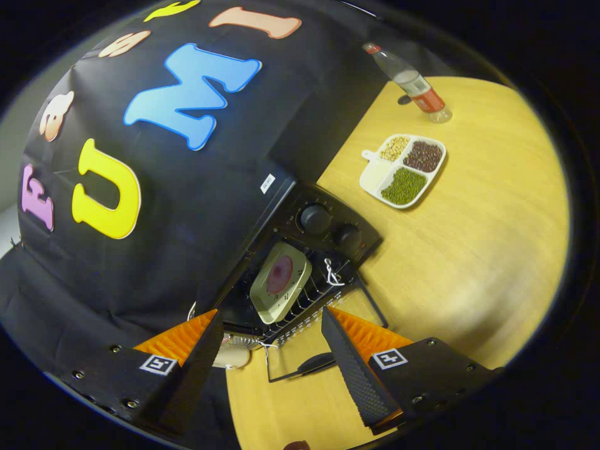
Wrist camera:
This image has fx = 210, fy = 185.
As far as I can tell, the black electric oven seen at [329, 228] is 0.260 m from the camera.
The spot at [308, 289] appears at a camera distance of 0.309 m.
Relative to the camera, the spot at [115, 185] sits at a depth of 0.363 m.
Ranking the spot at [212, 200] and the spot at [232, 332] by depth, the farther comes out as the spot at [212, 200].
